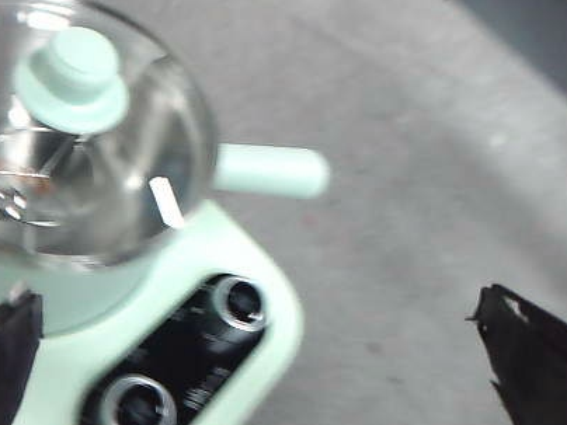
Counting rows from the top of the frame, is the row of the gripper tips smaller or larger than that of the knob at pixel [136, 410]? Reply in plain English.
The row number is smaller for the gripper tips.
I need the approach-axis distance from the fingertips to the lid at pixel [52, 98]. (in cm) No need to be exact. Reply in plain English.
Only counting the approach direction, the lid at pixel [52, 98] is forward of the fingertip plane by 16 centimeters.
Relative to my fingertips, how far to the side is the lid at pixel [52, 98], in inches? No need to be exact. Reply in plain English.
The arm's lateral step to align the jaws with the lid at pixel [52, 98] is 4 inches to the left.
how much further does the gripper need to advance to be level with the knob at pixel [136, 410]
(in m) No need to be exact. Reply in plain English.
The along-axis distance from the fingertips to the knob at pixel [136, 410] works out to 0.14 meters.
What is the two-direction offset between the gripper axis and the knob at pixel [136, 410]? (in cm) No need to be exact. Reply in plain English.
The alignment correction needed for the knob at pixel [136, 410] in the tool frame is 6 centimeters to the left and 15 centimeters down.
